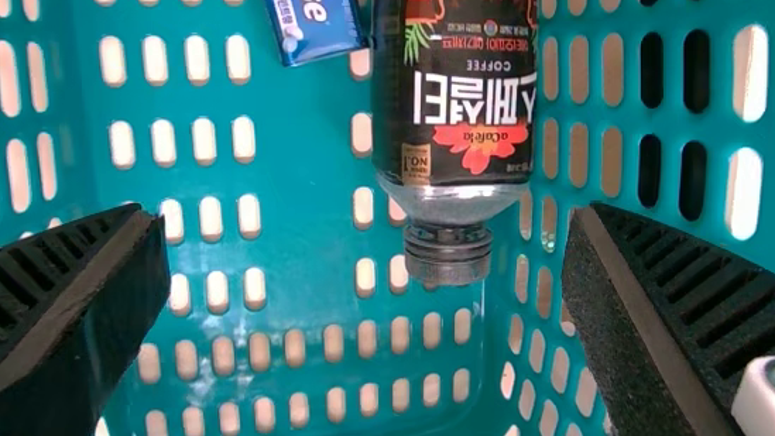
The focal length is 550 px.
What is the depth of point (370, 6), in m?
0.25
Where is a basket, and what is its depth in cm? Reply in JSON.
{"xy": [305, 383], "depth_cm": 29.1}
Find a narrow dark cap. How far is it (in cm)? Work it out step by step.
Location: (446, 256)
Edges: (405, 253), (488, 255)
Span in pixels = √((488 − 405)² + (255 − 253)²) = 83 px
Real span ≈ 3.6 cm
Depth = focal length × real span ÷ span in pixels = 550 × 3.6 ÷ 83 = 23.9 cm
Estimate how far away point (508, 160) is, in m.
0.22
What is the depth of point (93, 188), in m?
0.24
